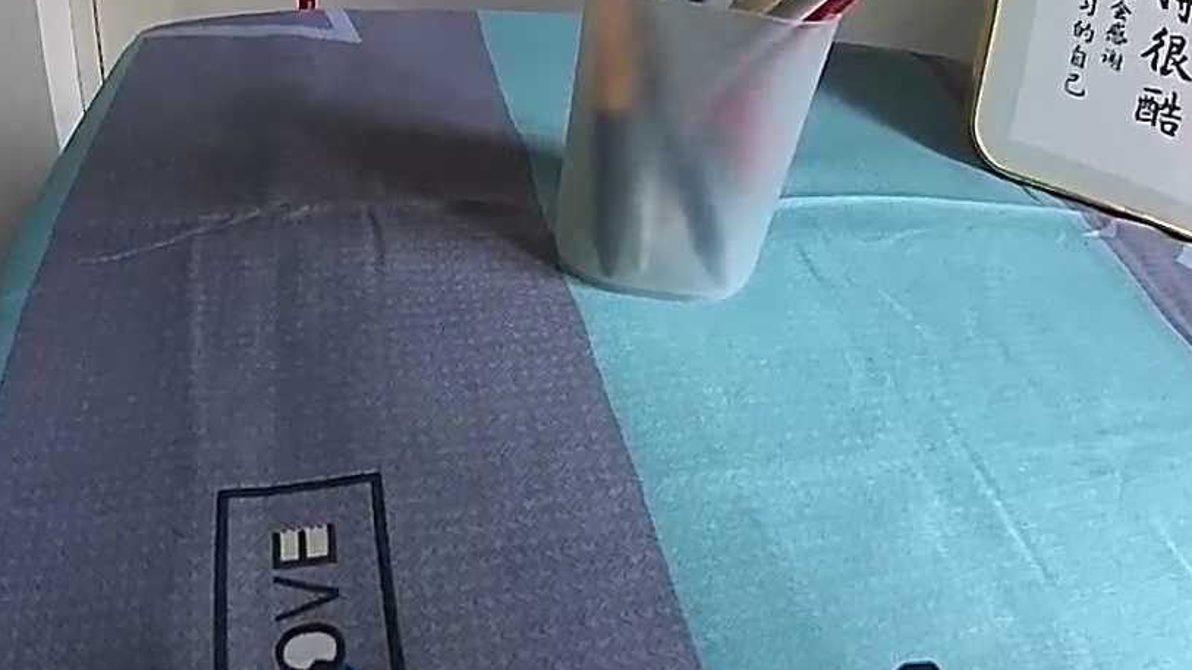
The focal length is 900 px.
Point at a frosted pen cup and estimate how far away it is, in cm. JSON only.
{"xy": [692, 101], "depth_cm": 22.6}
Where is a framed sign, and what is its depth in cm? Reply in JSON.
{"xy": [1141, 75], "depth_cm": 36.6}
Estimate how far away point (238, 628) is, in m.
0.173
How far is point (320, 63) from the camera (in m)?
0.352
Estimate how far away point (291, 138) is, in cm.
30.3
